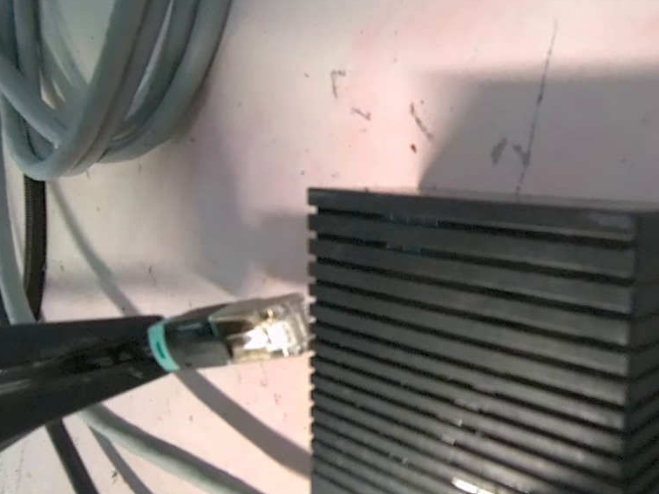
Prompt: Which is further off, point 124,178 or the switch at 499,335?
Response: Point 124,178.

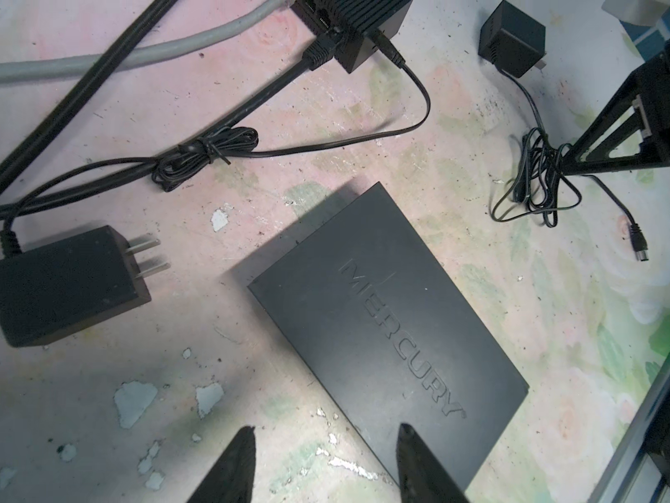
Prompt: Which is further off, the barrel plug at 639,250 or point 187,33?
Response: The barrel plug at 639,250.

